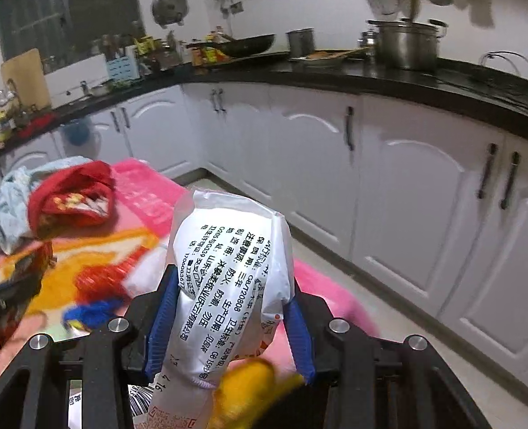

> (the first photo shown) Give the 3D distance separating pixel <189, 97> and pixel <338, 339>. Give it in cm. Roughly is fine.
roughly 165 cm
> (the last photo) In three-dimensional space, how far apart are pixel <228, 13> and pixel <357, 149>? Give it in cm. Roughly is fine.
I'd say 165 cm.
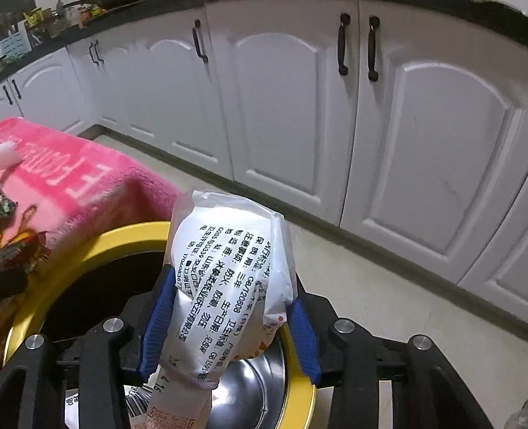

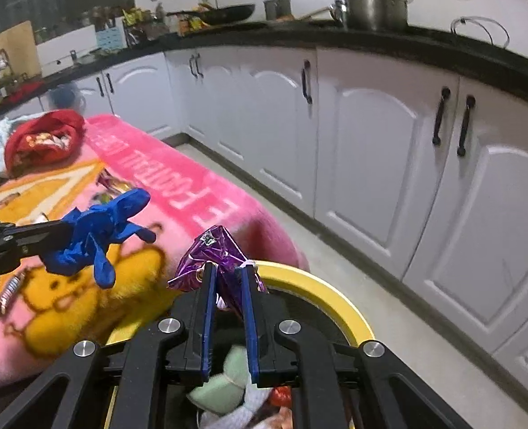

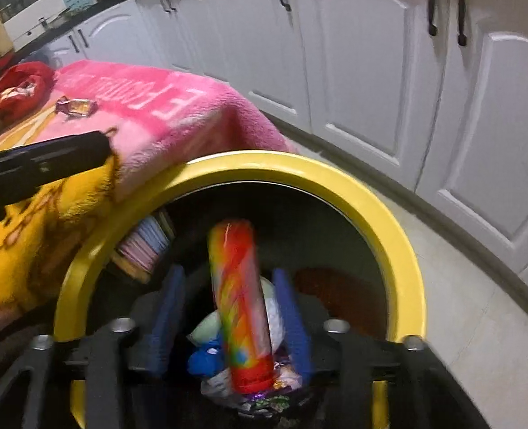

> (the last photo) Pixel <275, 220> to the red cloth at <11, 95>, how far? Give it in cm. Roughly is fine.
56 cm
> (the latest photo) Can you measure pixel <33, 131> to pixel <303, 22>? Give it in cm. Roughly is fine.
Straight line: 66 cm.
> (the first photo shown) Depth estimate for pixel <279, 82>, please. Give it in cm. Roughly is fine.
I'd estimate 84 cm.
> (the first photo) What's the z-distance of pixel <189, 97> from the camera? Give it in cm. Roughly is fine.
149 cm, roughly.
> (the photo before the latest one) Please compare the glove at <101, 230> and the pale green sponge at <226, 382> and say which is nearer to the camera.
The glove sits closer.
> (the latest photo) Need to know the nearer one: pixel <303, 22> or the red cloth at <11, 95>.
That would be the red cloth at <11, 95>.
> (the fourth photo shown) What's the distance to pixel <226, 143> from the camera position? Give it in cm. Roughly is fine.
About 27 cm.
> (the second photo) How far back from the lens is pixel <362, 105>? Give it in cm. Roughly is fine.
50 cm.
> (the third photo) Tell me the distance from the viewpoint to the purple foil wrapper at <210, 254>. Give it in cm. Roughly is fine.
Estimated at 15 cm.
